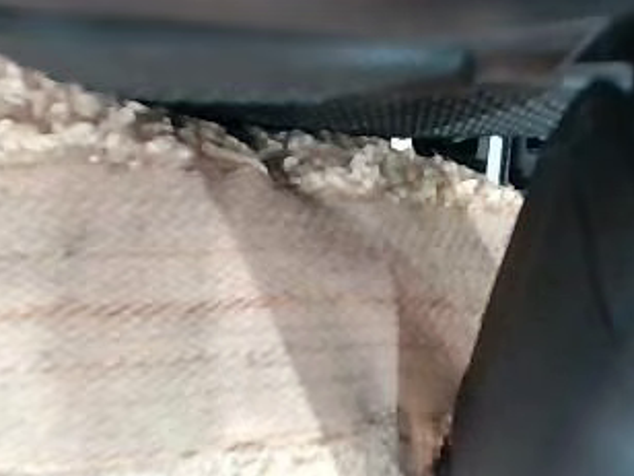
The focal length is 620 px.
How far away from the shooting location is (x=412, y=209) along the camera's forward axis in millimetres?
88

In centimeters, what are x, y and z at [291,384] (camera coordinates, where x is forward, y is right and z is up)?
(8.0, -0.3, -1.9)

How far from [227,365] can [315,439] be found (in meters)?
0.015

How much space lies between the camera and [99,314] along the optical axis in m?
0.084

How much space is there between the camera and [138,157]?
8.3 cm

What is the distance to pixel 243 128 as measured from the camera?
3.16 inches

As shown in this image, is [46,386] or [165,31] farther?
[46,386]

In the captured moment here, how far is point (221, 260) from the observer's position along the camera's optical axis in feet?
0.265

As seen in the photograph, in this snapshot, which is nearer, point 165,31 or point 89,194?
point 165,31

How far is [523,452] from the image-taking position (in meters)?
0.070

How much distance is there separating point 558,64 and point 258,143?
0.037 meters

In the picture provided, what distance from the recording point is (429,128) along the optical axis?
78 mm

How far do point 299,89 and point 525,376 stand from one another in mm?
42

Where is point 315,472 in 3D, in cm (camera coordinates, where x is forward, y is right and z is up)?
(8.1, 0.0, -3.2)

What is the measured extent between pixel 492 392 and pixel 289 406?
27 mm

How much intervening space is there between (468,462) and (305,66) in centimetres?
5.3

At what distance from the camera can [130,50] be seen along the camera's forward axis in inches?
2.70

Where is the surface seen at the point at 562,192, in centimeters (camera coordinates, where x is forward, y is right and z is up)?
(6.2, 2.6, 0.5)

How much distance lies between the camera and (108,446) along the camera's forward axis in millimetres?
83

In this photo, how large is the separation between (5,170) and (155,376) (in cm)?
3.4
